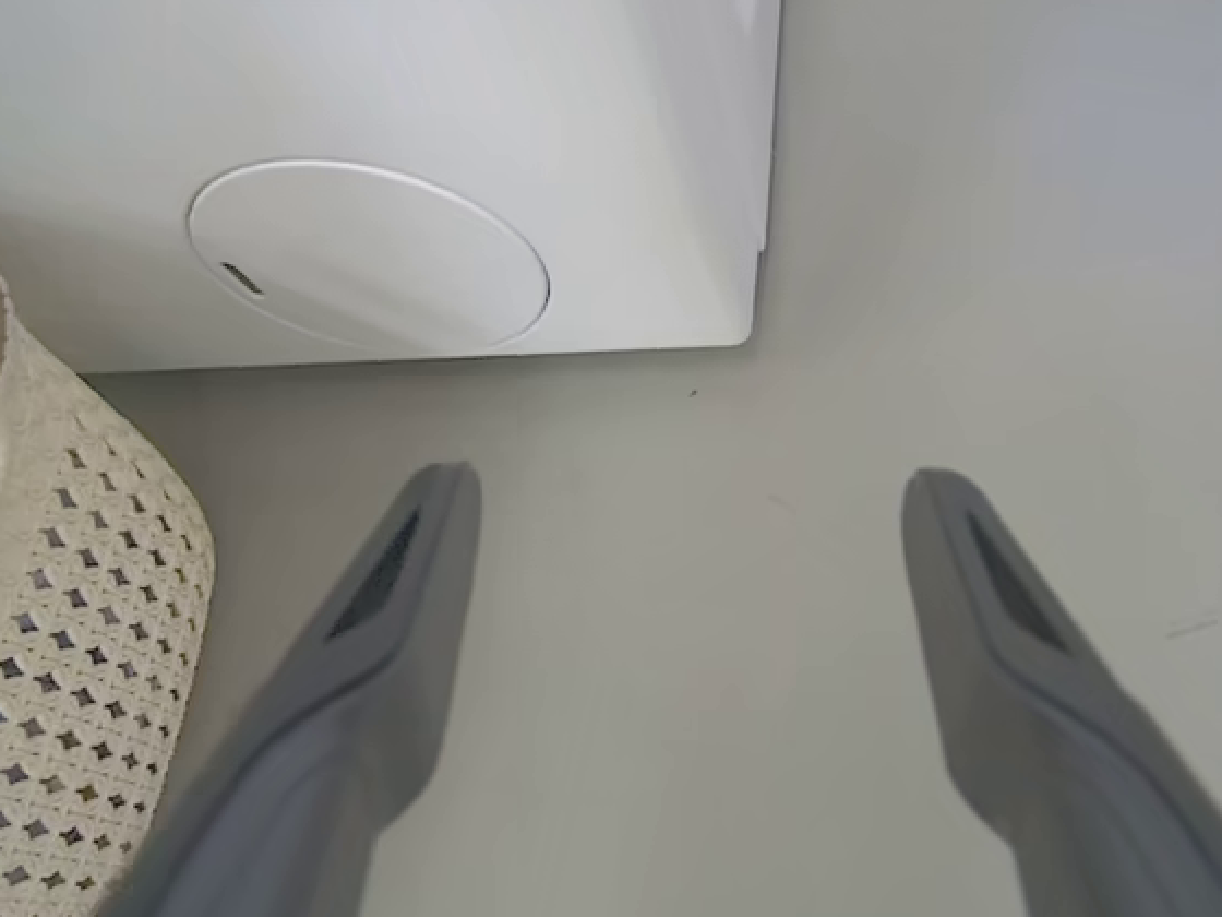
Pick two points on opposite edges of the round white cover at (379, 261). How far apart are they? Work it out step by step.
Real span ≈ 10.4 cm
Opposite edges: (195, 194), (537, 319)
Span in the image = √((537 − 195)² + (319 − 194)²) = 364 px
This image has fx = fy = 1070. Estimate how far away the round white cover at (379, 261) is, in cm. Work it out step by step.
Distance = focal length × real span / span in the image = 1070 × 10.4 / 364 = 30.6 cm
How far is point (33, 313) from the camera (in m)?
0.36
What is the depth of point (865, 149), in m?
0.40
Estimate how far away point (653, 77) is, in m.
0.24
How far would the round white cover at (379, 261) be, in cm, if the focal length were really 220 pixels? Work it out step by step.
Distance = focal length × real span / span in the image = 220 × 10.4 / 364 = 6.3 cm
